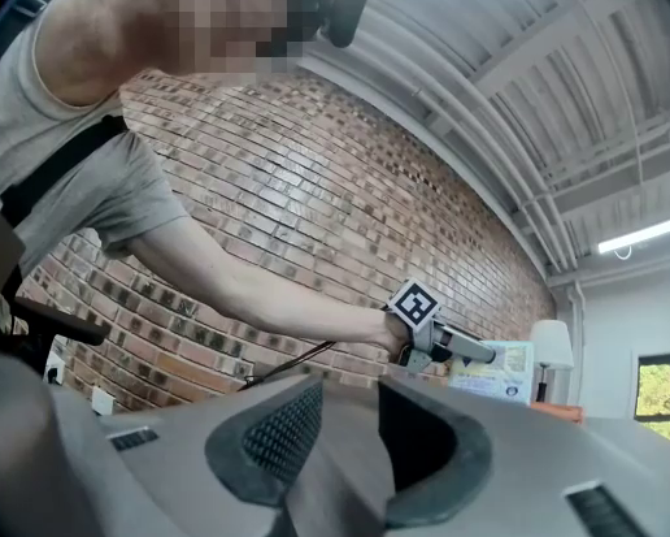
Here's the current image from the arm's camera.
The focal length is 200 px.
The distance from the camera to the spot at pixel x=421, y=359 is 11.6 inches.
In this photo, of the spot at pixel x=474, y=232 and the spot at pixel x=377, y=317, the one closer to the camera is the spot at pixel x=377, y=317.
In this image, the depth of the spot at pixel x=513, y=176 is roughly 48.6 inches.
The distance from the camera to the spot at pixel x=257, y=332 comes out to 22.8 inches.
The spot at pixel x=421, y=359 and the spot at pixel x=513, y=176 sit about 75.6 inches from each other.
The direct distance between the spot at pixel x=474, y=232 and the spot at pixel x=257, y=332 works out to 59.2 inches.
